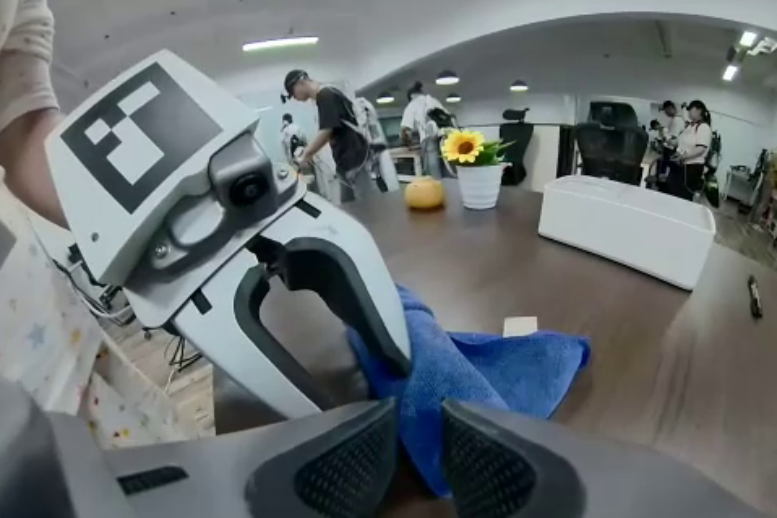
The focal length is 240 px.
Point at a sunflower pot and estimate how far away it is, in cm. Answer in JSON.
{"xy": [479, 184], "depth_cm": 50.4}
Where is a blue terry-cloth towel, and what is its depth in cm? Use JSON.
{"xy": [526, 377], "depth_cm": 15.7}
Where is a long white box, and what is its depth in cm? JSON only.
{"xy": [576, 207], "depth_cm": 32.5}
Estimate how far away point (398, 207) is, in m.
0.617
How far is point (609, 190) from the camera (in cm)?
33.3
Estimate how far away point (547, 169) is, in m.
2.345
